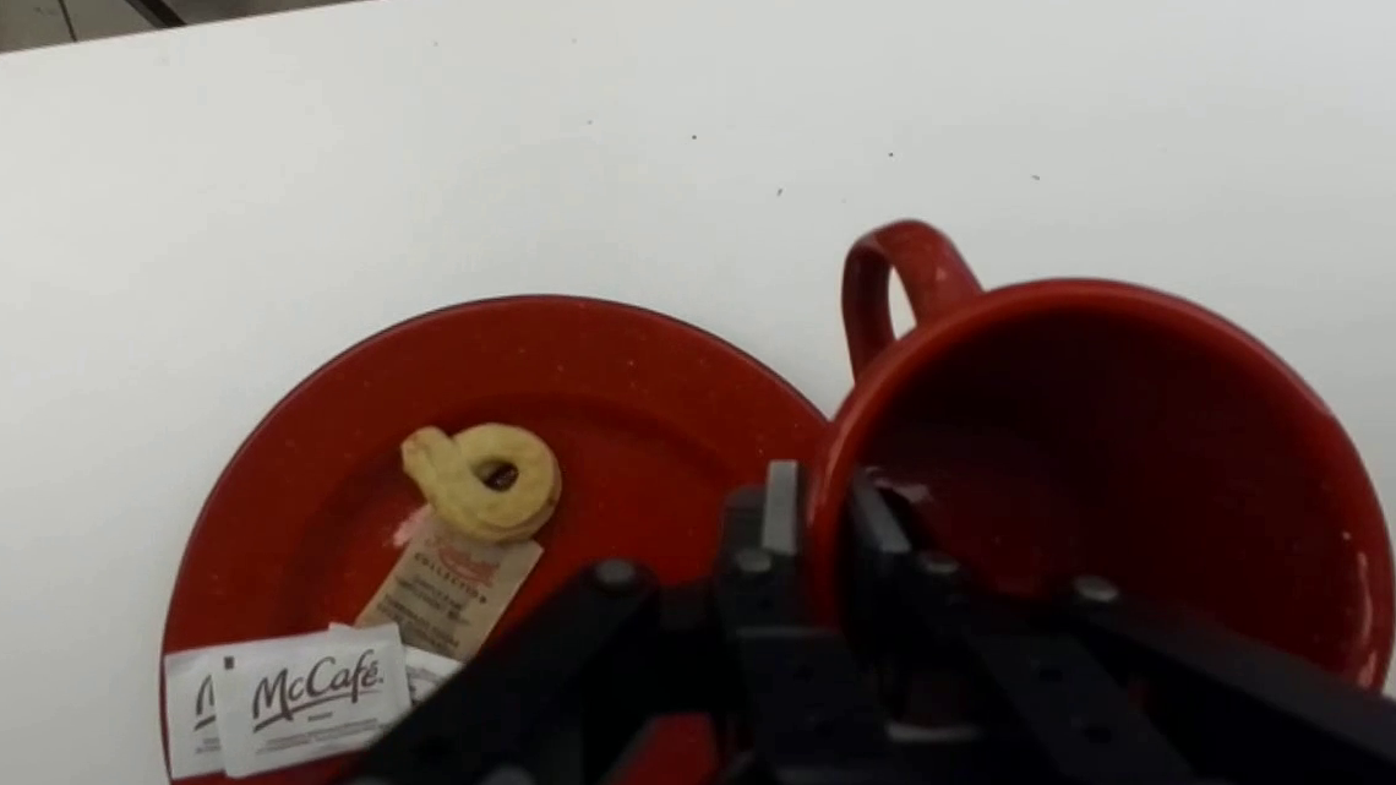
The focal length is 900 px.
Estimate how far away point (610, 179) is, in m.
0.33
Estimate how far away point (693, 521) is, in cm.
32.0
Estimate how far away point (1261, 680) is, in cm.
10.4
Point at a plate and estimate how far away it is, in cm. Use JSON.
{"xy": [663, 414], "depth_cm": 31.1}
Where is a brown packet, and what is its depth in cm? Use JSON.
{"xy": [456, 577], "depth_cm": 32.3}
